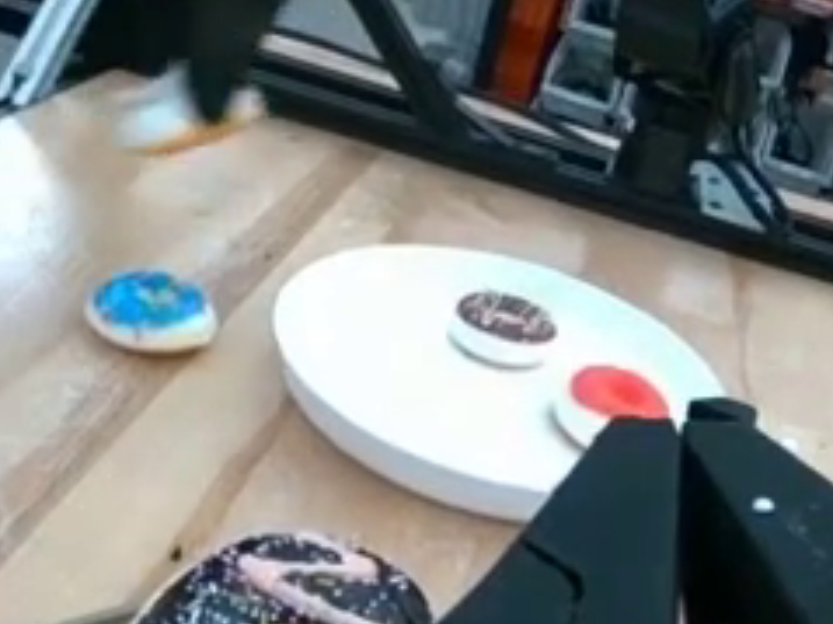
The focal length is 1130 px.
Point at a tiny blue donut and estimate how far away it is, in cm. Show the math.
Position in the image: (151, 312)
Endpoints: (88, 310), (210, 310)
Span in the image = 210 - 88 = 122 px
Actual span ~ 4.6 cm
Depth = focal length * actual span / span in the image = 1130 * 4.6 / 122 = 42.6 cm
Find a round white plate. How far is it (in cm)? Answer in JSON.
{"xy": [437, 416], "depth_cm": 43.2}
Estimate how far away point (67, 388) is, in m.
0.398
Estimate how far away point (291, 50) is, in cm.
79.2
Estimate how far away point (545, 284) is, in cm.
54.6
